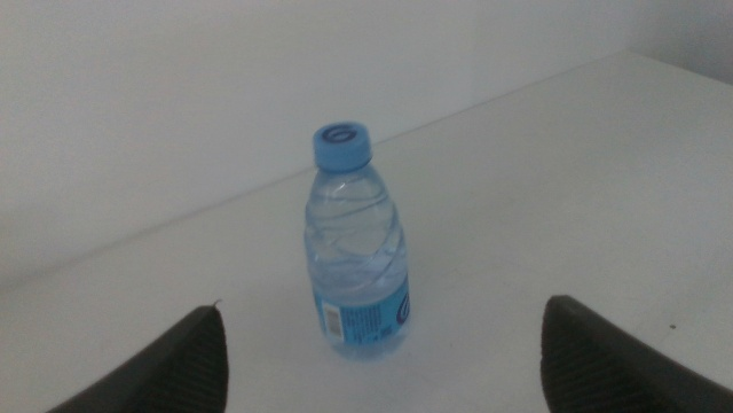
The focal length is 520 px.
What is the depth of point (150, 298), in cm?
43.6
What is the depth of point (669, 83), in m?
0.64
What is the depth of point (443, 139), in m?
0.59
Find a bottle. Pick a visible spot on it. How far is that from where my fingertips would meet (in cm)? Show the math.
Where the fingertips would meet: pixel (388, 333), depth ≈ 11.9 cm
Bottle: pixel (355, 236), depth ≈ 29.9 cm
Ahead = object depth − fingertip depth = 29.9 − 11.9 = 18.0 cm
Right of the fingertips ≈ -1.3 cm
Down from the fingertips ≈ -1.2 cm
Total distance = √(ahead² + right² + down²) = √(18.0² + (-1.3)² + (-1.2)²) = 18.1 cm
